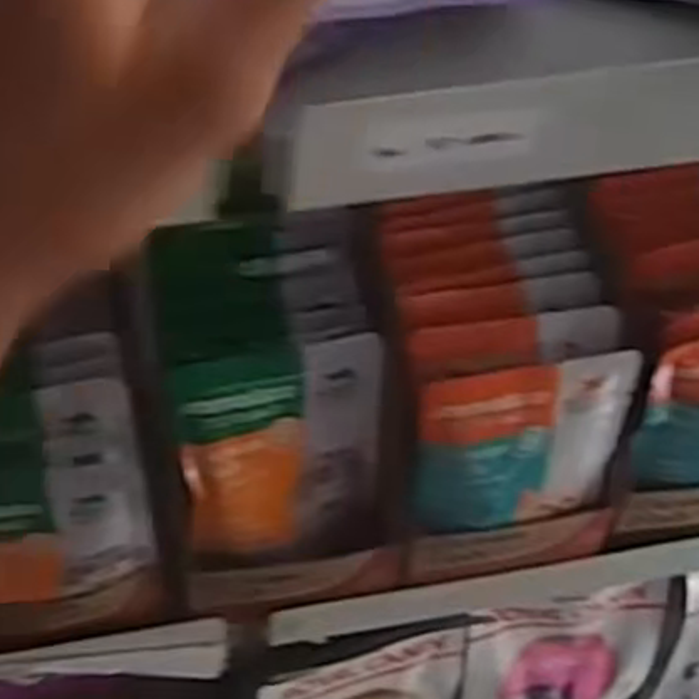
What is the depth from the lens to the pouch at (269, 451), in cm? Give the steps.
Opposite edges: (293, 350), (292, 552)
True size across the line of sight ≈ 8.9 cm
Apparent size = √((293 - 292)² + (552 - 350)²) = 202 px
Focal length ≈ 1090 px
Depth = focal length × true size / apparent size = 1090 × 8.9 / 202 = 48.0 cm
